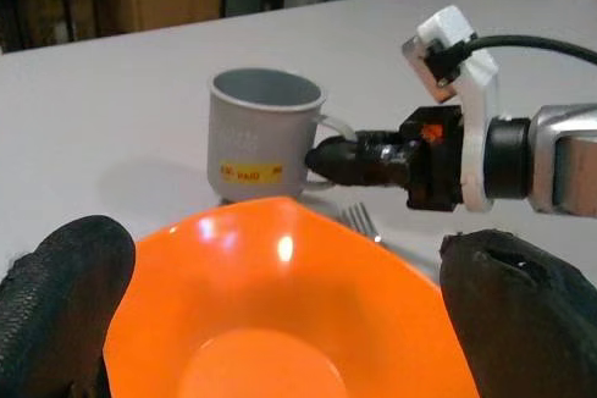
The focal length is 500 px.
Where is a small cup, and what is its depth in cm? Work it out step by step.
Location: (264, 120)
Edge pixels: (209, 134), (354, 134)
Apparent size = 354 − 209 = 145 px
Real size ≈ 9.8 cm
Depth = focal length × real size / apparent size = 500 × 9.8 / 145 = 33.8 cm
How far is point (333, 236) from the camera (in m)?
0.287
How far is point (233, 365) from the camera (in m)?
0.270
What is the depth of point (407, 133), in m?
0.296
